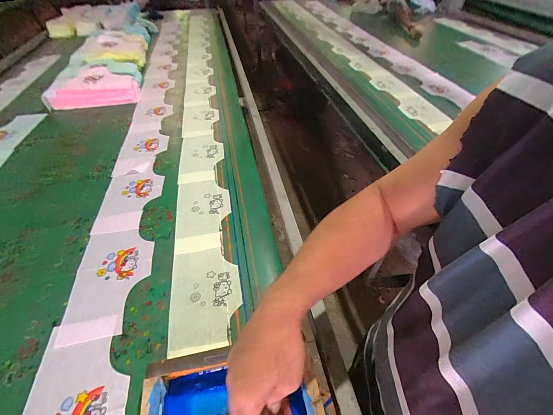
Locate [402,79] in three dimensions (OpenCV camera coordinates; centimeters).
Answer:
(56.1, -57.3, 118.9)

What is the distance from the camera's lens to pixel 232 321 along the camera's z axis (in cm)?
49.5

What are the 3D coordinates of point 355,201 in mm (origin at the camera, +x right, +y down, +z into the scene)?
(117, -8, 394)

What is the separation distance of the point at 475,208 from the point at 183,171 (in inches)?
27.93

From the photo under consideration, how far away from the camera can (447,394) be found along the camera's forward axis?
26.8 centimetres

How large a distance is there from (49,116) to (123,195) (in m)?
0.624

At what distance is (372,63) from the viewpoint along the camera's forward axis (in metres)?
1.307

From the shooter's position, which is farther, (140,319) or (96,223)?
(96,223)

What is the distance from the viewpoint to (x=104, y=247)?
2.013 ft

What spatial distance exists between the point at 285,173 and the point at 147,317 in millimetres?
1789

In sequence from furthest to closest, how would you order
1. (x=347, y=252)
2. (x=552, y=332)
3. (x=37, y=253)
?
(x=37, y=253) → (x=347, y=252) → (x=552, y=332)

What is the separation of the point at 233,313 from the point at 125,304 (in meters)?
0.213

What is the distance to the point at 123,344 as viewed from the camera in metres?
0.469

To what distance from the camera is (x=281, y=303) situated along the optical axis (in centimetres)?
30.9

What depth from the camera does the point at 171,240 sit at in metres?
0.624

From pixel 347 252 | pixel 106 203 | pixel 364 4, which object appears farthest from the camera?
pixel 364 4

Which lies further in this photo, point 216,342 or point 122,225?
point 122,225

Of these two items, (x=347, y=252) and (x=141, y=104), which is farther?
(x=141, y=104)

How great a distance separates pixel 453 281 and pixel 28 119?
1397mm

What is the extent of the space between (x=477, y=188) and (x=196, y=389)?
1.547 feet

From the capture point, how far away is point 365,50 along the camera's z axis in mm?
1380

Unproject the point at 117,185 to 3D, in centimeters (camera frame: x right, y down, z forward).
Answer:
(-43.6, -6.1, 73.0)

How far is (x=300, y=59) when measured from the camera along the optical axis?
148.2 cm
